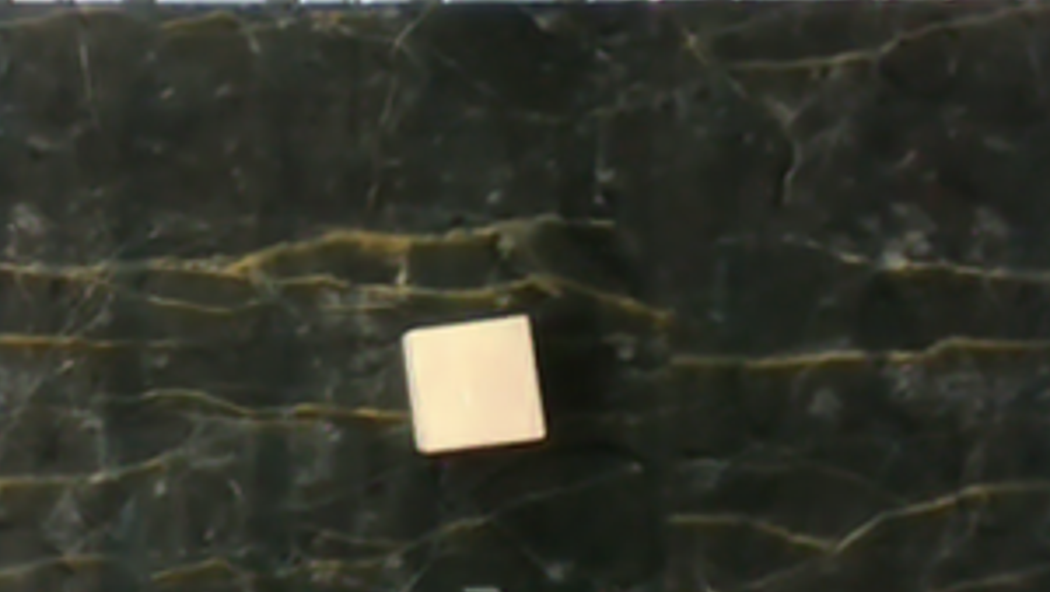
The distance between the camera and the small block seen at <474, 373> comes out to 16 inches.
